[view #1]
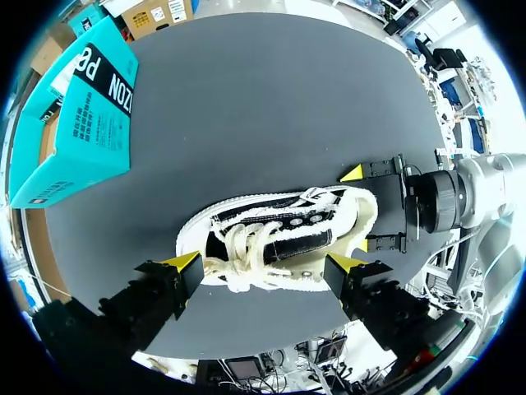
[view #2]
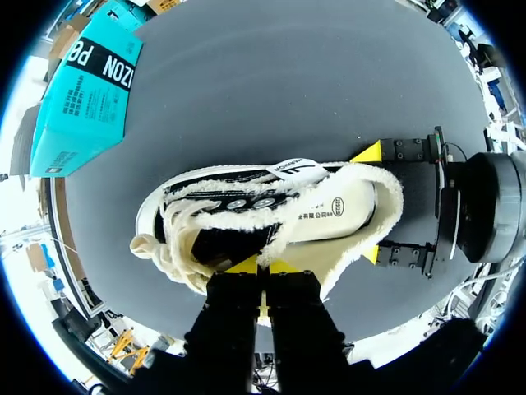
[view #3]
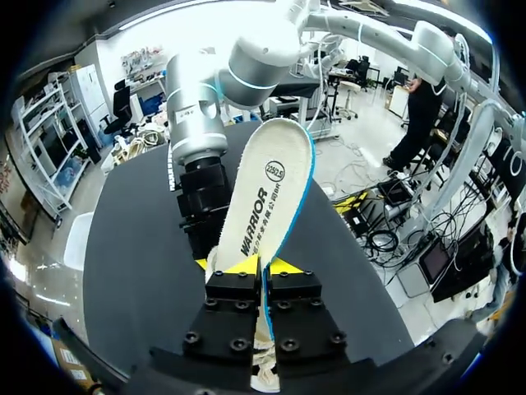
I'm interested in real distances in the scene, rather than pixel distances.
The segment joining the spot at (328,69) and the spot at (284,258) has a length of 1.822 m.
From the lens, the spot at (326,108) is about 1.674 m away.
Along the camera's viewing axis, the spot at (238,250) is 0.141 m out.
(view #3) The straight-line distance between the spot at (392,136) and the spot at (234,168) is 2.775 m.
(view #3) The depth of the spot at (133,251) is 0.299 m.
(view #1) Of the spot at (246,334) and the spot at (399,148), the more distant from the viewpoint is the spot at (399,148).
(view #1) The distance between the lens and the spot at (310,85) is 0.241 m.
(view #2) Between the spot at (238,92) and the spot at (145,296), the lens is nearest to the spot at (238,92).
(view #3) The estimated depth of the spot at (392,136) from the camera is 2.081 m.
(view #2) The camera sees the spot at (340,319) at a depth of 0.176 m.
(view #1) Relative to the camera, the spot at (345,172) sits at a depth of 0.246 m.
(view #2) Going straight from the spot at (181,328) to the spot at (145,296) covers 0.085 m.
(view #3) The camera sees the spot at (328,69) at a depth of 1.340 m.
